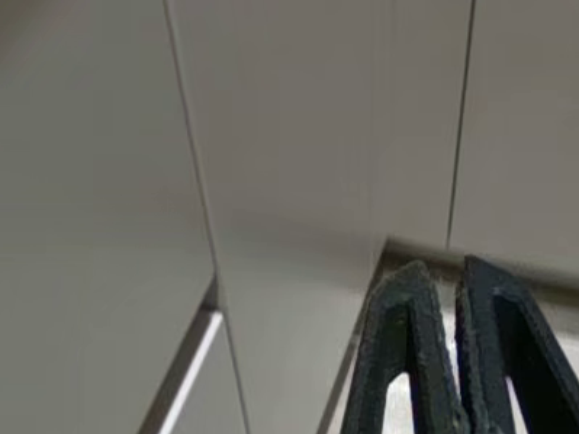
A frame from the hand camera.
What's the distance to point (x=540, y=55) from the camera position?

Around 77.5cm.

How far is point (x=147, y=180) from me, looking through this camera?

The camera is 40.1cm from point (x=147, y=180).

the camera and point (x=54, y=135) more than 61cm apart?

no

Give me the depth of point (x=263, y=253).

It's roughly 57.6cm from the lens.

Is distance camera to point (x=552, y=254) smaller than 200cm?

yes

